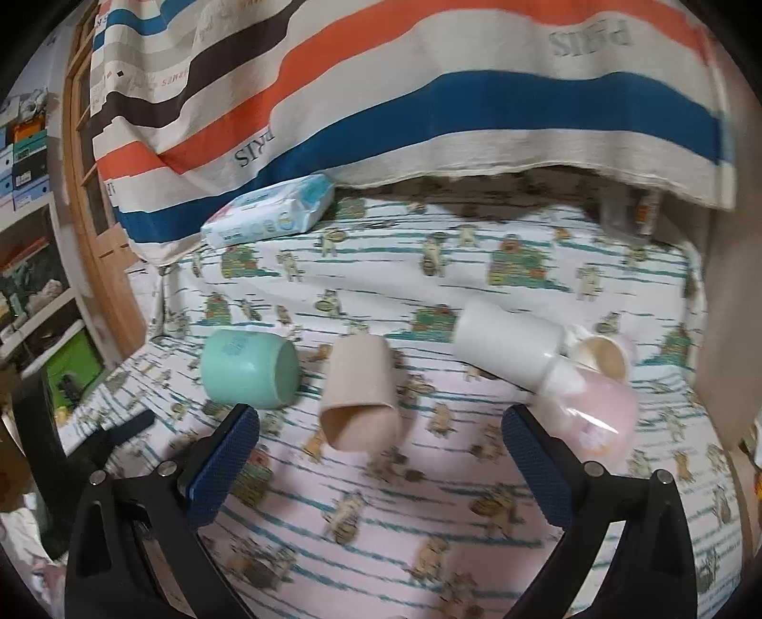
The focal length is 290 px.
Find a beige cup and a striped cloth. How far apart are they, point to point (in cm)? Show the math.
Beige cup: at (358, 403), depth ≈ 22.3 cm
Striped cloth: at (215, 99), depth ≈ 30.9 cm
Difference across the image ≈ 48.6 cm
Depth difference = 30.9 - 22.3 = 8.6 cm
Distance = √(difference across the image² + depth difference²) = √(48.6² + 8.6²) = 49.4 cm
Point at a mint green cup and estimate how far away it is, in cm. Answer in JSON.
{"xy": [252, 368], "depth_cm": 26.8}
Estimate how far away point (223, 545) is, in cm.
16.8
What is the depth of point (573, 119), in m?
0.218
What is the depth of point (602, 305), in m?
0.299
